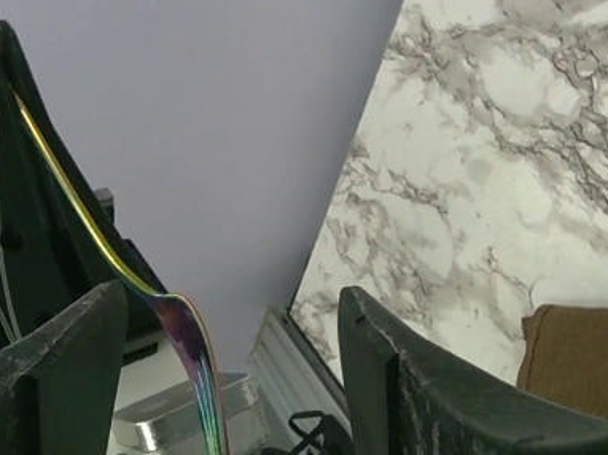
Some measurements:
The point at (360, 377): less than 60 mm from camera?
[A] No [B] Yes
A
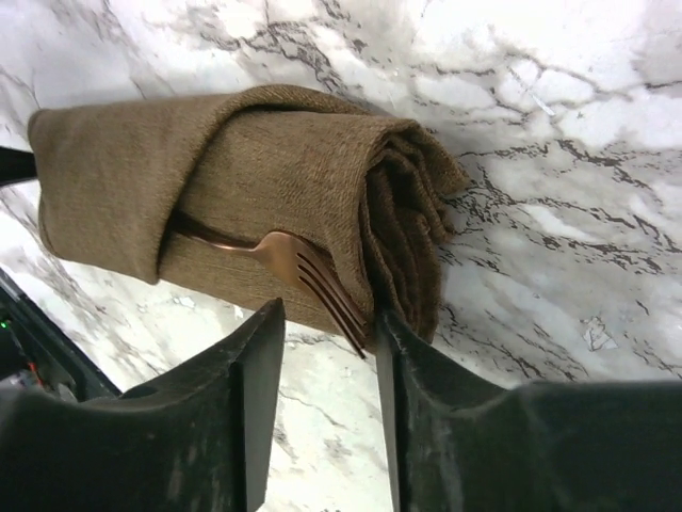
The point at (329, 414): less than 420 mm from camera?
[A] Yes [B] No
A
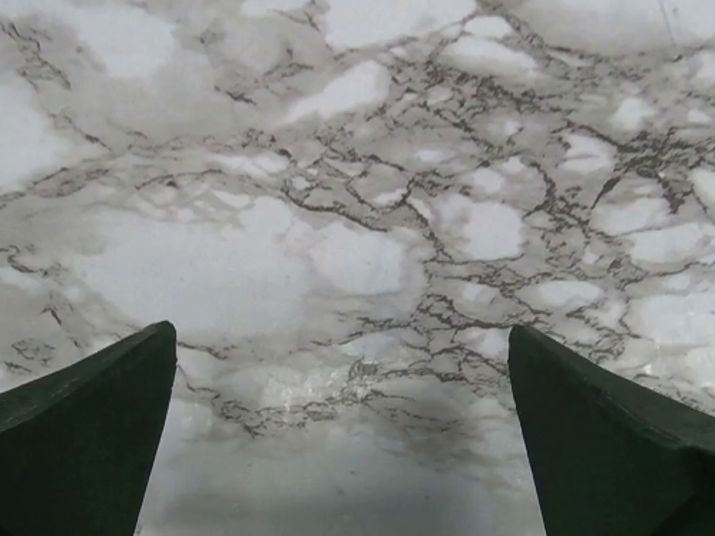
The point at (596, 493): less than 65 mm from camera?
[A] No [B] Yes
A
